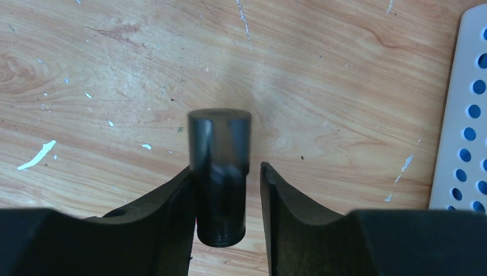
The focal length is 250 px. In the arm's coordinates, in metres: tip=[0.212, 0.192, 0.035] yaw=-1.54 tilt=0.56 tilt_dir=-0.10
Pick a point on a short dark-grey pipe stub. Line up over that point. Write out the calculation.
Short dark-grey pipe stub: at (219, 149)
Going straight down, the gripper lands at: (231, 169)
Error right in the image ~ -0.006 m
Error up in the image ~ 0.024 m
Image right, in the arm's axes = (cos(yaw), sin(yaw)) = (cos(-1.54), sin(-1.54)) = (0.031, -1.000)
Image up, in the arm's axes = (-sin(yaw), cos(yaw)) = (1.000, 0.031)
Move = error right * image right + error up * image up = -0.006 * (0.031, -1.000) + 0.024 * (1.000, 0.031) = (0.024, 0.007) m
New position = tip + move = (0.212, 0.192) + (0.024, 0.007) = (0.236, 0.199) m
Distance to move = sqrt(0.024**2 + 0.007**2) = 0.025 m
Lined up to begin with (within 0.02 m)? 0.025 >= 0.02, so no
